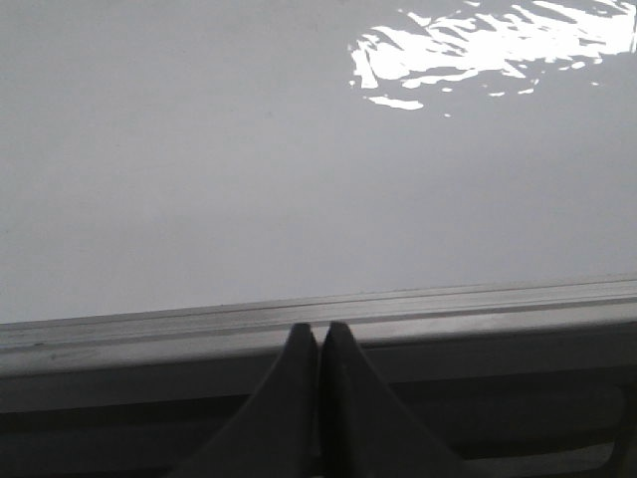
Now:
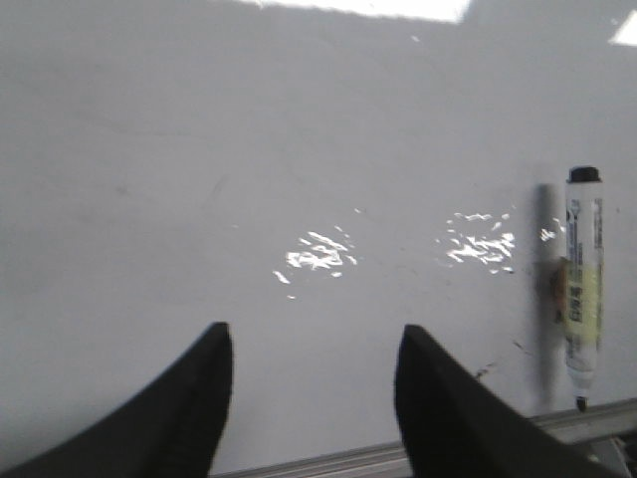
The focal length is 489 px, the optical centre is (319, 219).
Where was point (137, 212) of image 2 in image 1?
[352, 20]
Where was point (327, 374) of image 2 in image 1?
[583, 178]
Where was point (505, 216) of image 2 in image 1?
out of view
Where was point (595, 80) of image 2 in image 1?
out of view
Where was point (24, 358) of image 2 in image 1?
[263, 159]
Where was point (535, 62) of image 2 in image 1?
out of view
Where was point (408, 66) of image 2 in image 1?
out of view
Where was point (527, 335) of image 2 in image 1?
out of view
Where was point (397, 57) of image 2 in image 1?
out of view
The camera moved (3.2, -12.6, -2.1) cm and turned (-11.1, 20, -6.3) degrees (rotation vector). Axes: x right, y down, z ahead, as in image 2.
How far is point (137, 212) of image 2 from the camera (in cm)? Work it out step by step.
Match in image 1: (352, 20)
Lens distortion: small
Corrected for the turn = (352, 20) rotated by (11.1, -20, 6.3) degrees = (203, -115)
Shift in y = -115 - 212 = -327 px
Pixels from centre = -115 - 219 = -334 px
Depth = (focal length · move down - pixels from centre · move ahead) / shift = (489 · (-12.6) - (-334) · (-2.1)) / (-327) = (-6161.4 - 701.4) / (-327) = -6862.8 / (-327) = 21.0 cm
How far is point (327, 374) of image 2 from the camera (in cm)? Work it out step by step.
Match in image 1: (583, 178)
Lens distortion: small
Corrected for the turn = (583, 178) rotated by (11.1, -20, 6.3) degrees = (403, 108)
Shift in y = 108 - 374 = -266 px
Pixels from centre = 108 - 219 = -111 px
Depth = (focal length · move down - pixels from centre · move ahead) / shift = (489 · (-12.6) - (-111) · (-2.1)) / (-266) = (-6161.4 - 233.1) / (-266) = -6394.5 / (-266) = 24.0 cm
